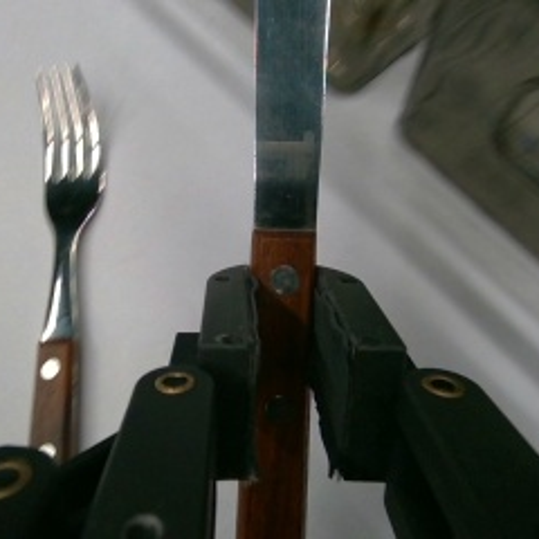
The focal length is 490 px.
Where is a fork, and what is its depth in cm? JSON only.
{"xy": [75, 171], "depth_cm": 19.3}
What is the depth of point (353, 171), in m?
0.18
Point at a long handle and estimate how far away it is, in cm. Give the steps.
Position in the image: (55, 432)
Edges: (35, 398), (77, 401)
Apparent span = √((77 − 35)² + (401 − 398)²) = 42 px
True span ≈ 1.4 cm
Distance = focal length × true span / apparent span = 490 × 1.4 / 42 = 16.3 cm
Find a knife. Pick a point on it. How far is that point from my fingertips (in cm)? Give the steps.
Where the fingertips would meet: at (269, 298), depth ≈ 11.2 cm
Knife: at (295, 174), depth ≈ 8.7 cm
Ahead = object depth − fingertip depth = 8.7 − 11.2 = -2.5 cm
Right of the fingertips ≈ 0.3 cm
Down from the fingertips ≈ -2.4 cm
Straight-line distance = √(ahead² + right² + down²) = √((-2.5)² + 0.3² + (-2.4)²) = 3.5 cm
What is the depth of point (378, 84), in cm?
19.1
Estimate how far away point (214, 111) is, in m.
0.20
